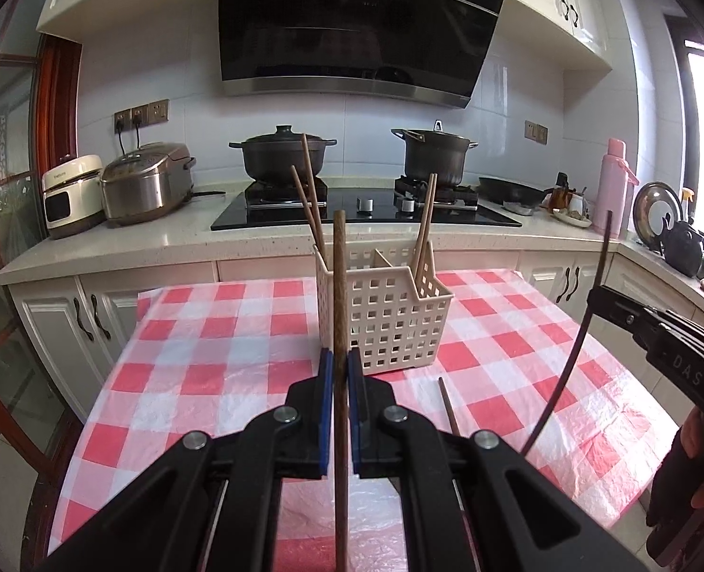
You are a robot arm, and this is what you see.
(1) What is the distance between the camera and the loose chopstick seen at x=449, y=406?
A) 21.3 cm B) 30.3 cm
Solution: B
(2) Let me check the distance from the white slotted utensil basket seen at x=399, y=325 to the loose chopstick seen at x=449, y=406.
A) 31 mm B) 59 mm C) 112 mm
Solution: C
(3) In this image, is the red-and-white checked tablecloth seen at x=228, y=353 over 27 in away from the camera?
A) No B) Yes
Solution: A
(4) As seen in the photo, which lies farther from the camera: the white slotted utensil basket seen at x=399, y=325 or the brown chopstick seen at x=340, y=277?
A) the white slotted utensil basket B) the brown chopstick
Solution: A
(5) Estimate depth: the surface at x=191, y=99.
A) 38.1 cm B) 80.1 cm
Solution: B
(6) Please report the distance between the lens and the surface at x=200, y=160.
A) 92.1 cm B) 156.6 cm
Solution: A
